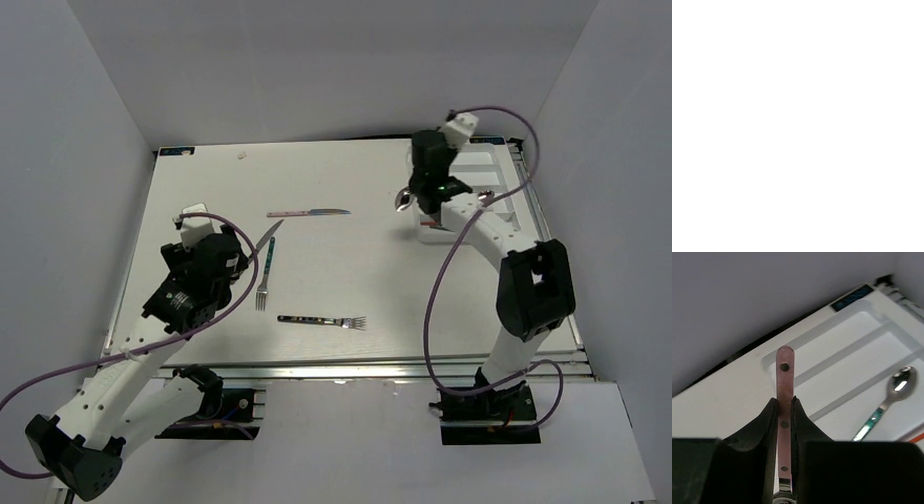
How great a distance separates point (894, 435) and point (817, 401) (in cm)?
14.2

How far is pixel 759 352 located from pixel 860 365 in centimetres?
22.4

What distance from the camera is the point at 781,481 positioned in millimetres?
158

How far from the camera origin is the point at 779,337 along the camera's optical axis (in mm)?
482

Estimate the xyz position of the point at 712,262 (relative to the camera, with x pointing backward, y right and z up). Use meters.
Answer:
(-0.322, -0.135, 0.182)

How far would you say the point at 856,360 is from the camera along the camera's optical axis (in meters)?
0.412

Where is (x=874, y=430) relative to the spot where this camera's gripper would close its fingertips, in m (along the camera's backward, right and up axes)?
(-0.195, 0.138, -0.069)

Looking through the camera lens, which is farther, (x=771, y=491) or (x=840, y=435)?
(x=840, y=435)

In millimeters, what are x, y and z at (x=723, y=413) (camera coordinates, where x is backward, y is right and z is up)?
(-425, -157, -74)

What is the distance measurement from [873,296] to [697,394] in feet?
1.529

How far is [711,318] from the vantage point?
1.292 ft

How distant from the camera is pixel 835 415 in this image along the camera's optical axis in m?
0.371

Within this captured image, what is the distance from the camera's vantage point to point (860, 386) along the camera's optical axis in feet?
1.256

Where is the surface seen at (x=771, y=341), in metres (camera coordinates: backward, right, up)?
(-0.482, -0.063, 0.085)

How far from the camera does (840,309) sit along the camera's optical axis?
486 mm

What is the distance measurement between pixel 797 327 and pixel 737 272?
0.180 meters

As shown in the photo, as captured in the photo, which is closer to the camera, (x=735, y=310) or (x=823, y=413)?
(x=823, y=413)

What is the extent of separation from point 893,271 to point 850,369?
0.302m

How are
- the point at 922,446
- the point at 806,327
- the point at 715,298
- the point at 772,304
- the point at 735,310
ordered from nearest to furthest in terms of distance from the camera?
the point at 922,446 < the point at 715,298 < the point at 735,310 < the point at 772,304 < the point at 806,327

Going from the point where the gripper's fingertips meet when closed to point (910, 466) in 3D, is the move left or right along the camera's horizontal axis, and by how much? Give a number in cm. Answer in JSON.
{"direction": "right", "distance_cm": 2.6}

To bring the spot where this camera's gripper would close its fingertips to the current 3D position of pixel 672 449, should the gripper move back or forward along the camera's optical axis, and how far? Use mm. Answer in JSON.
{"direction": "back", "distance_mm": 117}

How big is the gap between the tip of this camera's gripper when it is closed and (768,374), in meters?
0.301

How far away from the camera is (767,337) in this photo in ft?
1.666

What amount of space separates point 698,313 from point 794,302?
20.7 centimetres

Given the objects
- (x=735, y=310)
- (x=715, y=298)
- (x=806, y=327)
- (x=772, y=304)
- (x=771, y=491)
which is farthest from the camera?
(x=806, y=327)

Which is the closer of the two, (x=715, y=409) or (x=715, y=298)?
(x=715, y=298)

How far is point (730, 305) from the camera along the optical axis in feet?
1.294
